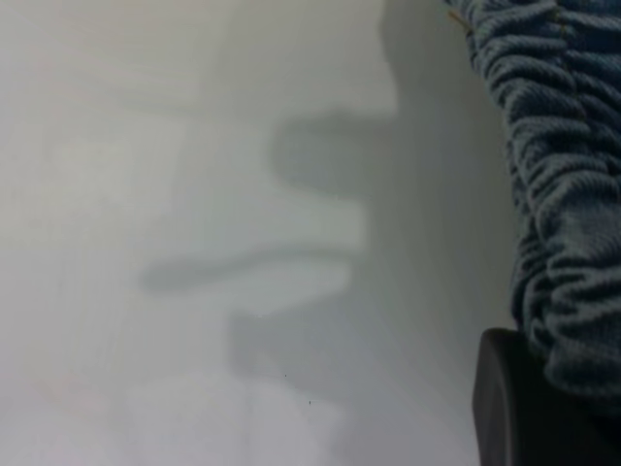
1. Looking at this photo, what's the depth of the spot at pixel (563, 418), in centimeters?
Approximately 9.4 cm.
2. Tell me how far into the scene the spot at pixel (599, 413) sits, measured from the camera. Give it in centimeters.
Approximately 9.7 cm.
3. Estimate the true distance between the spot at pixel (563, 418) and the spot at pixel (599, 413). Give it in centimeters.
Approximately 0.8 cm.
